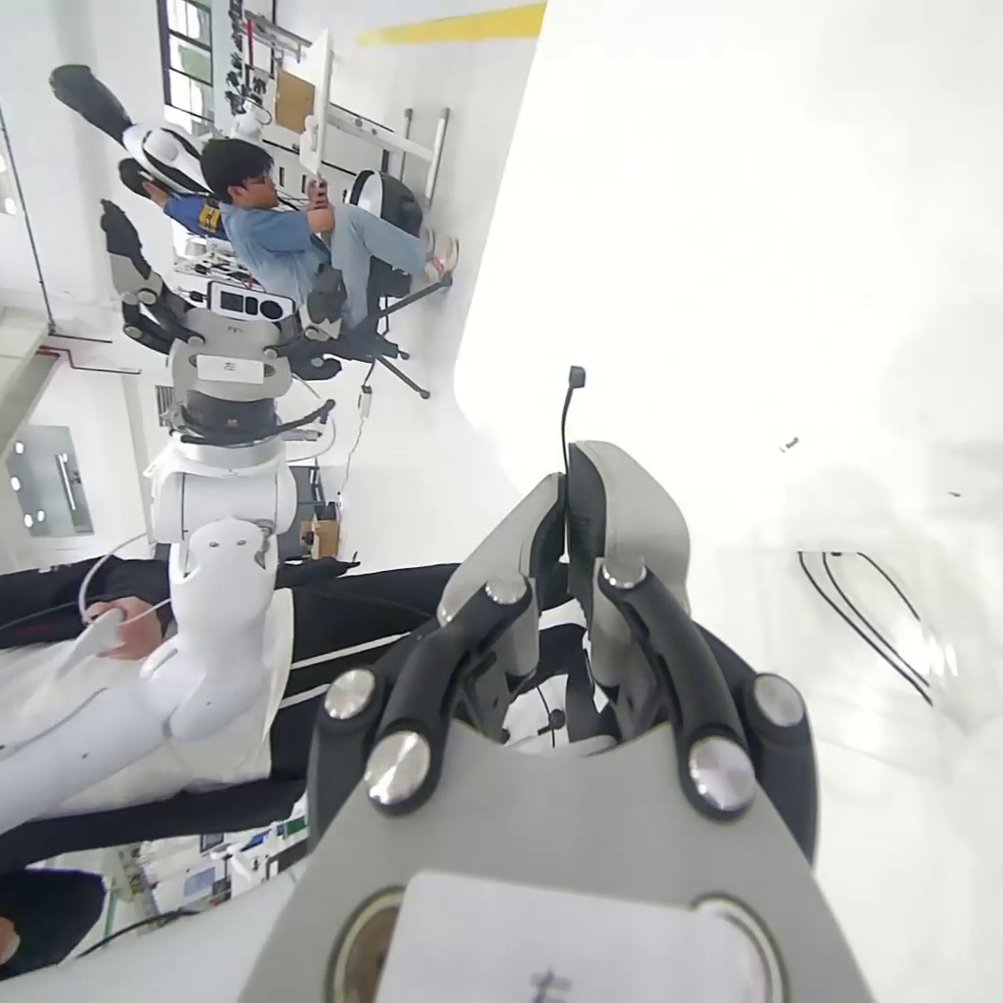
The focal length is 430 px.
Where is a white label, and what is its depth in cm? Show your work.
Position in the image: (576, 937)
Edges: (392, 938), (767, 938)
Apparent size = 767 - 392 = 375 px
Actual size ≈ 3.9 cm
Distance = focal length × actual size / apparent size = 430 × 3.9 / 375 = 4.5 cm
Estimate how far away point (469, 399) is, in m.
0.59
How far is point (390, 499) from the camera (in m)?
3.18
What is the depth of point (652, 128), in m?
0.33
